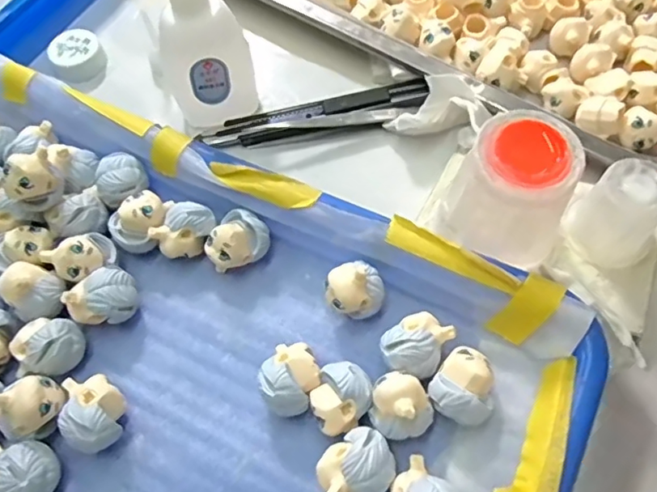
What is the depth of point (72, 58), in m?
0.317
